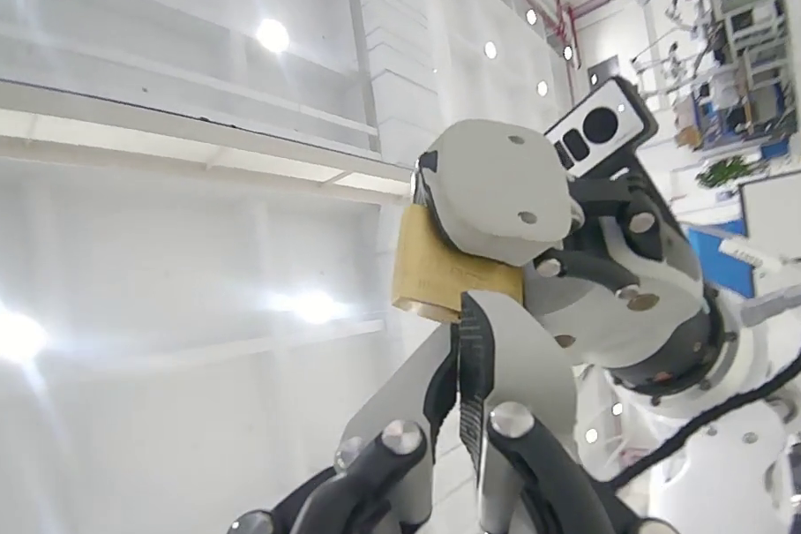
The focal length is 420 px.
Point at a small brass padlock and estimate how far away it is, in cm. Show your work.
Pixel: (433, 277)
Opposite edges: (396, 251), (523, 296)
Apparent size = sqrt((523 - 396)**2 + (296 - 251)**2) = 135 px
True size ~ 4.2 cm
Depth = focal length * true size / apparent size = 420 * 4.2 / 135 = 13.1 cm
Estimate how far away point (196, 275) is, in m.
3.03
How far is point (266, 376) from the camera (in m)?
3.26
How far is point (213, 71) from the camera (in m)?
3.28
